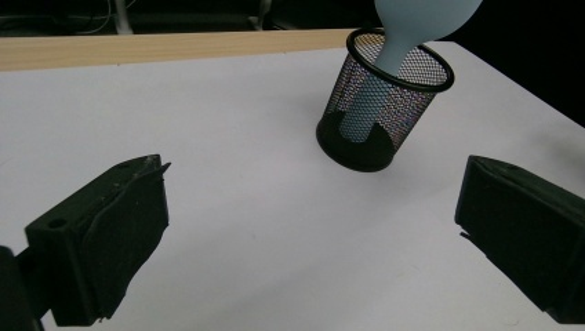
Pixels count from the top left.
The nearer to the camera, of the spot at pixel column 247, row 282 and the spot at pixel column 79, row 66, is the spot at pixel column 247, row 282.
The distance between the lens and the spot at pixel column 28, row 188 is twenty centimetres.
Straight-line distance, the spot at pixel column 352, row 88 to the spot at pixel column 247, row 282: sixteen centimetres.
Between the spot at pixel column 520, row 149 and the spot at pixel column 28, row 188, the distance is fifty centimetres.
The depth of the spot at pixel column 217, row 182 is twenty-three centimetres.
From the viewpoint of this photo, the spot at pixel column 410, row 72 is twenty-eight centimetres away.
